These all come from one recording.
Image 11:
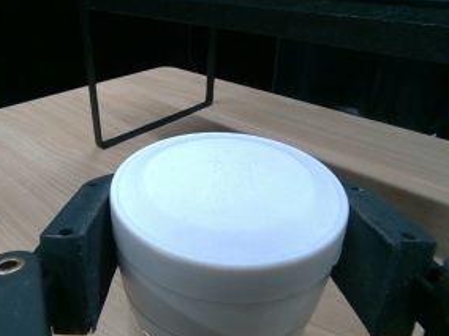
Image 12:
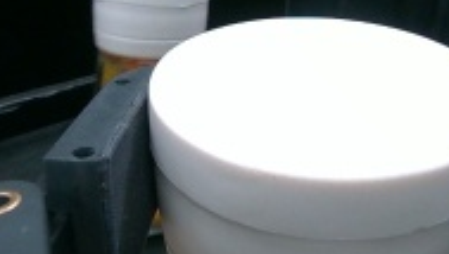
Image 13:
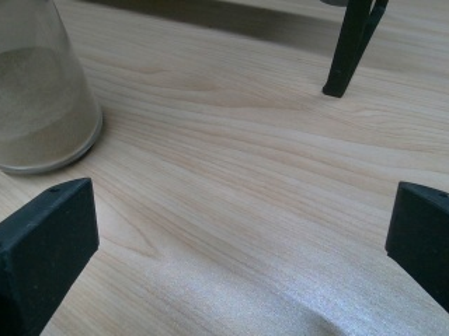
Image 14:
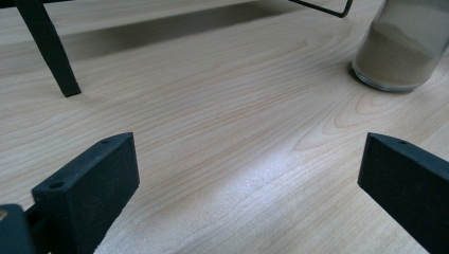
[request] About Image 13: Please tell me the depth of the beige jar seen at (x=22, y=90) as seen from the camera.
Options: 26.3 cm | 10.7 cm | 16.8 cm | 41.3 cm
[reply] 10.7 cm
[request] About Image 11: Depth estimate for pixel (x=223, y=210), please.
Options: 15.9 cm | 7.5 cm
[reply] 7.5 cm
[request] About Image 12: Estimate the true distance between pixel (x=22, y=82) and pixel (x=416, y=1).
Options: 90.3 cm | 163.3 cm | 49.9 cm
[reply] 163.3 cm
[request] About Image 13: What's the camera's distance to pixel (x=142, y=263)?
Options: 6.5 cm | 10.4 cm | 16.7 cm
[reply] 10.4 cm
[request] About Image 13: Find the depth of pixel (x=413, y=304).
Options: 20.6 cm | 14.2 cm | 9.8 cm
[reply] 9.8 cm
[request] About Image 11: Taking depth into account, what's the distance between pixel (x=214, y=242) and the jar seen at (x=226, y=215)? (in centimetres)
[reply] 0.8 cm.
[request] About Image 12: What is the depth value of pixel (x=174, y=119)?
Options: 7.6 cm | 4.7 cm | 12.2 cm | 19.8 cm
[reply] 7.6 cm
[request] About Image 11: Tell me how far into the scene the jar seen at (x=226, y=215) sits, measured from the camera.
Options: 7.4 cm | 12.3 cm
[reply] 7.4 cm
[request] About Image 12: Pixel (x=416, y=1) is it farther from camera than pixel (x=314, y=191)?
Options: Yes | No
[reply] Yes
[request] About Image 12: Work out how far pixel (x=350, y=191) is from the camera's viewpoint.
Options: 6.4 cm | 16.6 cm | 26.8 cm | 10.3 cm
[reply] 6.4 cm
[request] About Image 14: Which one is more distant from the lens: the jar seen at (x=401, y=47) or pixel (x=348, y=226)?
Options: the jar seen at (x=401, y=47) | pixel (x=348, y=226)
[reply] the jar seen at (x=401, y=47)
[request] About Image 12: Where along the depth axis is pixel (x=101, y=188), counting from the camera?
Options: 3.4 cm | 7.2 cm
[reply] 7.2 cm
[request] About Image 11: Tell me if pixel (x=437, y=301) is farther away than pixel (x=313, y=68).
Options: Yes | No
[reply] No
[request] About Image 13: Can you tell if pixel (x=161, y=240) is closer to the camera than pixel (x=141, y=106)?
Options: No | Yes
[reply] Yes
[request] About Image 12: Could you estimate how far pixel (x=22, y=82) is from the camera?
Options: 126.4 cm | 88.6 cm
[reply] 126.4 cm
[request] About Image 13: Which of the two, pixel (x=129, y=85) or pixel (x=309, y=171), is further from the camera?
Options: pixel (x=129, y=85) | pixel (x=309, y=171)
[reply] pixel (x=129, y=85)
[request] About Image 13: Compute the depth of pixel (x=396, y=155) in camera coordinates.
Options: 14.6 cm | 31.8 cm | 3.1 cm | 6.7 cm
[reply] 14.6 cm
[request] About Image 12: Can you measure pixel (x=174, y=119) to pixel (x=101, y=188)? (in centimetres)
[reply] 1.4 cm.
